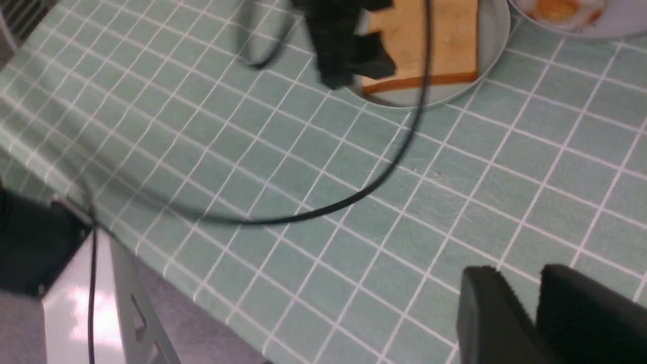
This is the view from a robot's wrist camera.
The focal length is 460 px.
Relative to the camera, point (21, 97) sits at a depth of 27.7 in.
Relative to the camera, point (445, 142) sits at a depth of 18.1 in.
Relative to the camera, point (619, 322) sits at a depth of 3.4 in.
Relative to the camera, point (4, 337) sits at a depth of 56.8 in.
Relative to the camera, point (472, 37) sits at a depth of 18.3 in.
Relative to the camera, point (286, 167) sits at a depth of 20.1 in.
